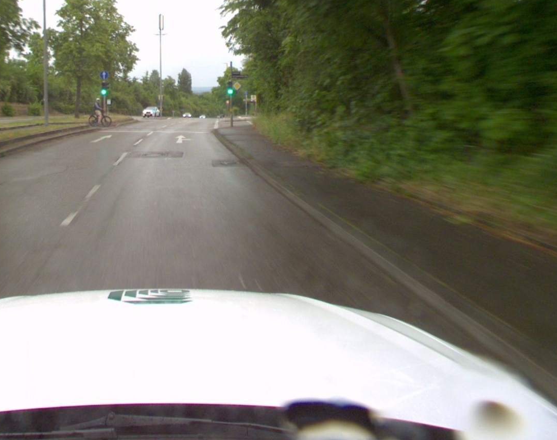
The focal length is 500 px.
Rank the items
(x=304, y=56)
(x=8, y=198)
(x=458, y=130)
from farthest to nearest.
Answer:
(x=304, y=56)
(x=458, y=130)
(x=8, y=198)

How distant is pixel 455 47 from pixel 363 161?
91.6 inches

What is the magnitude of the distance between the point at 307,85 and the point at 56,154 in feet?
26.2

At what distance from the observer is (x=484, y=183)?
6.68 metres

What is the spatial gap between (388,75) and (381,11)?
1404 mm

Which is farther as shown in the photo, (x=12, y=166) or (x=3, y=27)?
(x=3, y=27)

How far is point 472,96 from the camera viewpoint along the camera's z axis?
752 centimetres

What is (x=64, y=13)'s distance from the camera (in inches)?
1223

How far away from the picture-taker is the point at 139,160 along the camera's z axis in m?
12.7

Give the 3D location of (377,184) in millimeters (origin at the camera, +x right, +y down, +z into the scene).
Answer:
(1400, -570, 8272)

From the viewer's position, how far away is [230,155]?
45.8ft

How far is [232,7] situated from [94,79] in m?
21.0

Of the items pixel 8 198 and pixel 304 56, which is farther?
pixel 304 56

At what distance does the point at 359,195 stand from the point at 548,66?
105 inches

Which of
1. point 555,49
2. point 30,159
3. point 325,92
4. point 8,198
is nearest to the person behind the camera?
point 8,198

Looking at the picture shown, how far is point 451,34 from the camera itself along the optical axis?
663 cm

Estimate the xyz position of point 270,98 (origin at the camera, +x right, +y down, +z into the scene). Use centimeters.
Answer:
(-38, -593, 2530)

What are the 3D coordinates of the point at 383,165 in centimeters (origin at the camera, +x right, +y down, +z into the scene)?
(154, -87, 845)

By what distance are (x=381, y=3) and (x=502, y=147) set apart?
14.1ft

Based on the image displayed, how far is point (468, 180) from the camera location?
21.2ft

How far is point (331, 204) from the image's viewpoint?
6.94m

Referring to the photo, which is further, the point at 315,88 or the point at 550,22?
the point at 315,88

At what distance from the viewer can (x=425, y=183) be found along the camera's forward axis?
287 inches
